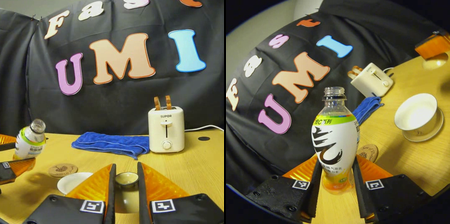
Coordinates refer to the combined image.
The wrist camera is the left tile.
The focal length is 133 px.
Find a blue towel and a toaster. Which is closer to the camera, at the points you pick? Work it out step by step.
Blue towel: pixel (110, 144), depth: about 51.2 cm
Toaster: pixel (167, 129), depth: about 41.4 cm
Depths: 41.4 < 51.2
Closer to the camera: toaster
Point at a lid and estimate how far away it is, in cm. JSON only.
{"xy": [126, 181], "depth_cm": 11.4}
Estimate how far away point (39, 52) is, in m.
0.962
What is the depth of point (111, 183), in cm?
9.7
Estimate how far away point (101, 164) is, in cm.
38.4
